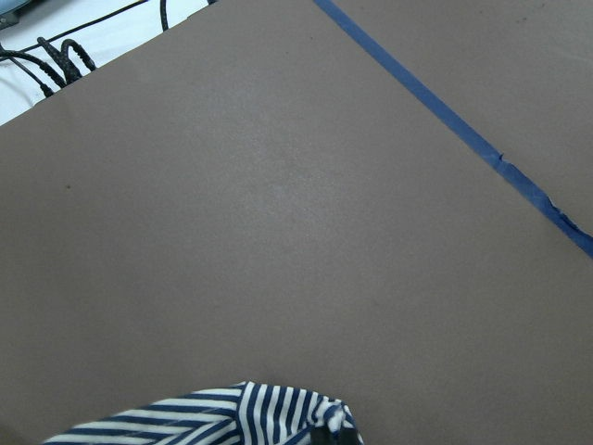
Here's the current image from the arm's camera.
Query: For the spot at (482, 289) and the spot at (6, 197), whose distance to the camera is larger?
Result: the spot at (6, 197)
Query: How far do you reckon the spot at (358, 296) is from the spot at (482, 289)? (in centimetres)
Result: approximately 6.2 cm
Query: What's the 3D distance the spot at (438, 157) to the spot at (482, 188)? (in centimetres)
Result: approximately 3.0 cm
Query: The spot at (438, 157) is how far from the camera? (in centimetres)
Result: approximately 24.9 cm
Query: What's the distance from my viewpoint to the spot at (358, 296)? (in centimetres)
Result: approximately 22.1 cm
Query: What depth would a depth sensor at the camera report for the spot at (482, 188)? (in centimetres)
Result: approximately 23.8 cm
Query: How far is it from the spot at (262, 155) over to the spot at (6, 197)? (in centimetres)
Result: approximately 16.4 cm
